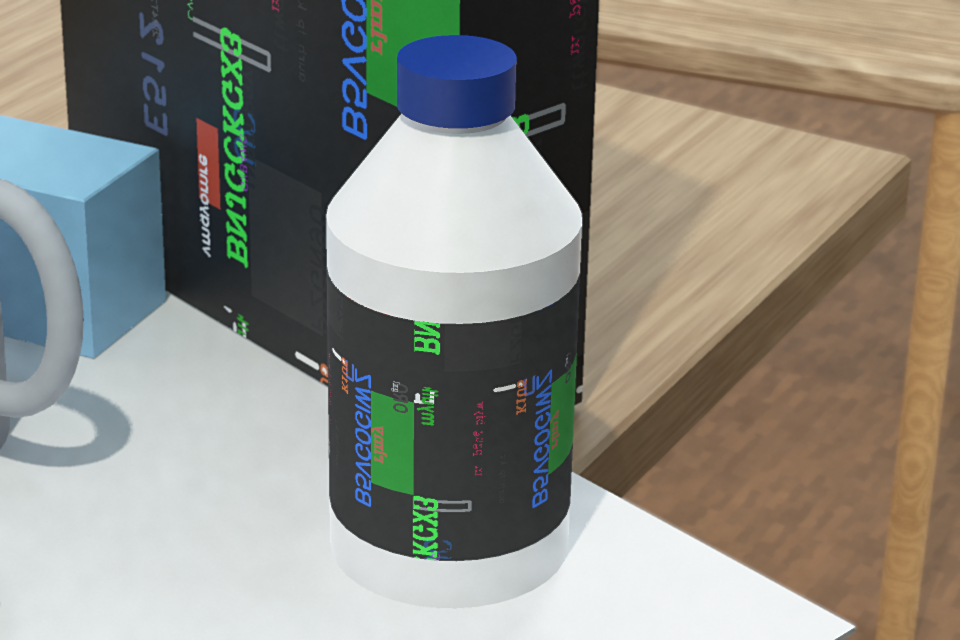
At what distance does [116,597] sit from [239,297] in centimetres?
14.9

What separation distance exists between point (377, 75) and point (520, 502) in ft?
0.430

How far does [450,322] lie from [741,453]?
4.846ft

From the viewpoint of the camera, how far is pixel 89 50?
2.655 ft

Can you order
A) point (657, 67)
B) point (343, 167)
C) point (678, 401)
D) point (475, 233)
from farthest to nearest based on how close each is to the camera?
point (657, 67)
point (678, 401)
point (343, 167)
point (475, 233)

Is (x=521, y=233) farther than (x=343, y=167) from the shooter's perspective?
No

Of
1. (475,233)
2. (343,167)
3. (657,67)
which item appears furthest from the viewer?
(657,67)

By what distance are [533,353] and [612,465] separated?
12.6 cm

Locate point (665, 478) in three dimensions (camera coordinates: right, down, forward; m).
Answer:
(0.152, 0.130, 2.040)

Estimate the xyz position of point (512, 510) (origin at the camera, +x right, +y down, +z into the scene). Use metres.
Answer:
(0.009, 0.050, 0.653)

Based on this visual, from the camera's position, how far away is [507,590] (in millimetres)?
664

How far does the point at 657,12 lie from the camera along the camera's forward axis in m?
1.698

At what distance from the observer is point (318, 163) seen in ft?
2.402

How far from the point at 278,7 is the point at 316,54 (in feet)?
0.065

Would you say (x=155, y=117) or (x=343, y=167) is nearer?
(x=343, y=167)

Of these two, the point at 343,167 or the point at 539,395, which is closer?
the point at 539,395

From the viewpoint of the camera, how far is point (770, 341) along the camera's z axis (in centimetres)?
84.9

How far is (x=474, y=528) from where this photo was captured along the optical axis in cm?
65.1

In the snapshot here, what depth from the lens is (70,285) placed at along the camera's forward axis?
0.675 metres

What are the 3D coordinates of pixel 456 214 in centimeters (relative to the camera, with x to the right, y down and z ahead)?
(-0.6, -2.6, 61.7)

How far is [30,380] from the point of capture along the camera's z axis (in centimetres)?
69.5

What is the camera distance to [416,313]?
0.622 meters

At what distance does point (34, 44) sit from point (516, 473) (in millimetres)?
442
